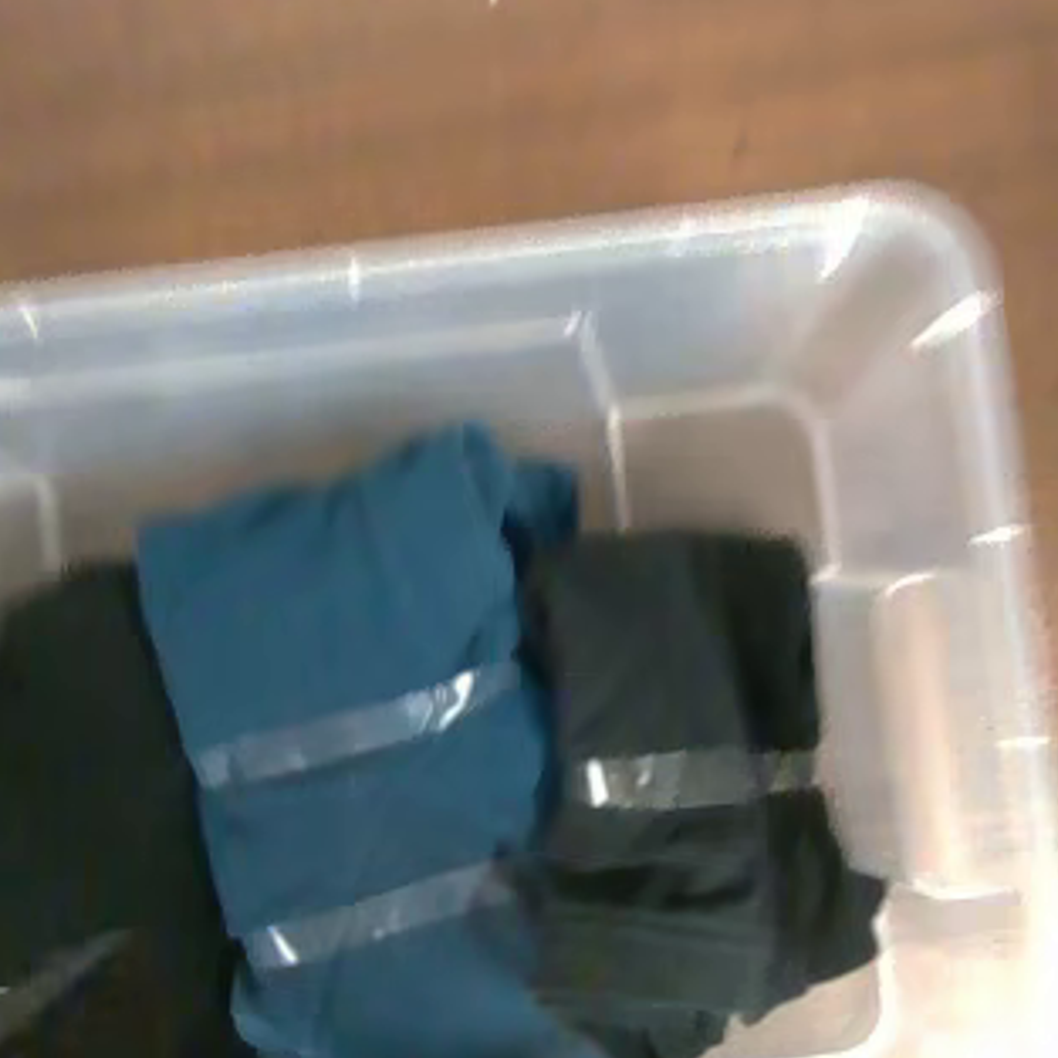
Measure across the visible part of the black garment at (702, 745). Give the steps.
True span ~ 15.2 cm
Endpoints: (695, 537), (713, 1043)
Span in pixels = sqrt((713 - 695)**2 + (1043 - 537)**2) = 506 px
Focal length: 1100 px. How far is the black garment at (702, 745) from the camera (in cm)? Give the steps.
Depth = focal length * true span / span in pixels = 1100 * 15.2 / 506 = 33.0 cm
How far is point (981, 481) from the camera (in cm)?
27.1
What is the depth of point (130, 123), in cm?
41.2
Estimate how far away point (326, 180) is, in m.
0.411
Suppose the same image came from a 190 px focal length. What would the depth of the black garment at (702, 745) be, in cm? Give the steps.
Depth = focal length * true span / span in pixels = 190 * 15.2 / 506 = 5.7 cm
